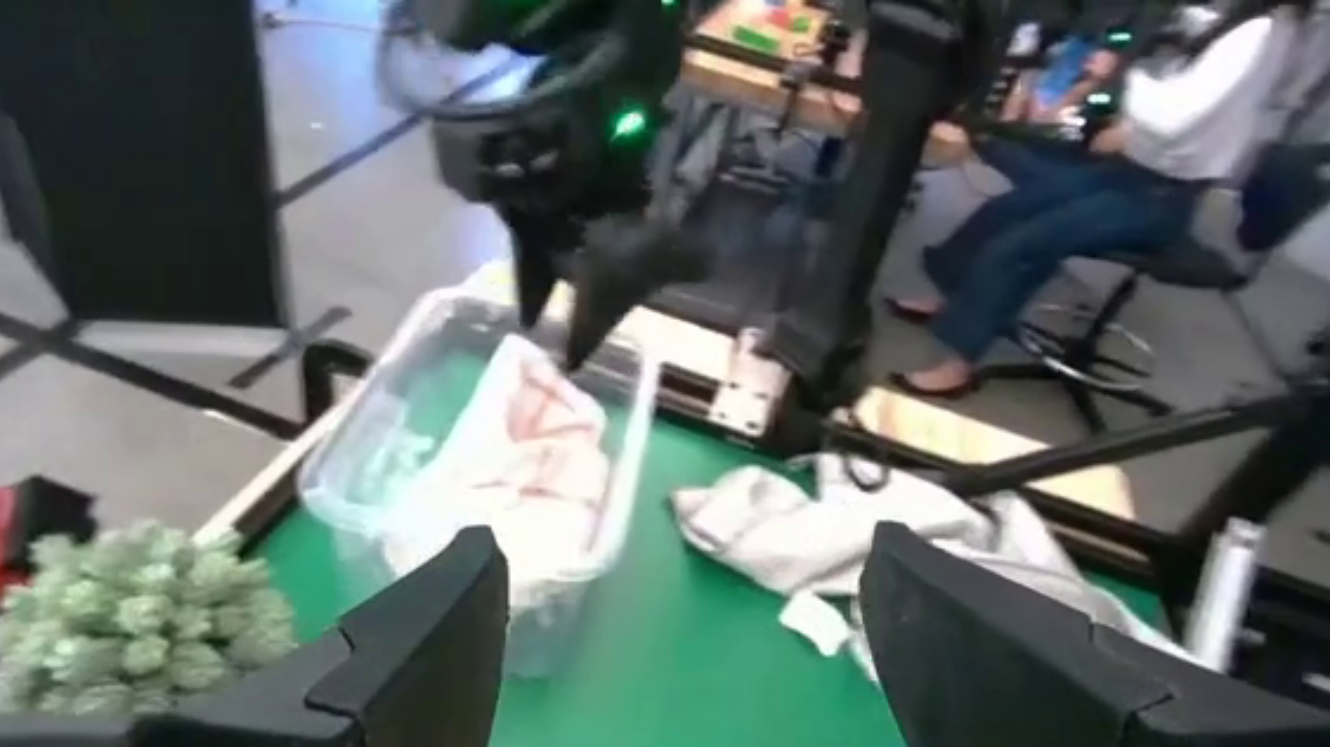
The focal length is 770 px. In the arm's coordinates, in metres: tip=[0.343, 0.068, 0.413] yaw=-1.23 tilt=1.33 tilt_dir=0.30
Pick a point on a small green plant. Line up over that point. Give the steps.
Small green plant: pixel (145, 618)
Where the gripper would land: below the image
Offset right in the image ≈ -0.195 m
Offset up in the image ≈ 0.169 m
Image right, in the arm's axes = (cos(yaw), sin(yaw)) = (cos(-1.23), sin(-1.23)) = (0.334, -0.942)
Image up, in the arm's axes = (-sin(yaw), cos(yaw)) = (0.942, 0.334)
Move = offset right × image right + offset up × image up = -0.195 × (0.334, -0.942) + 0.169 × (0.942, 0.334) = (0.094, 0.240) m
Goal = tip + move = (0.343, 0.068) + (0.094, 0.240) = (0.437, 0.308) m
Distance to move = √(0.094² + 0.240²) = 0.258 m
Lined up before the move (within 0.02 m)? 0.258 ≥ 0.02, so no
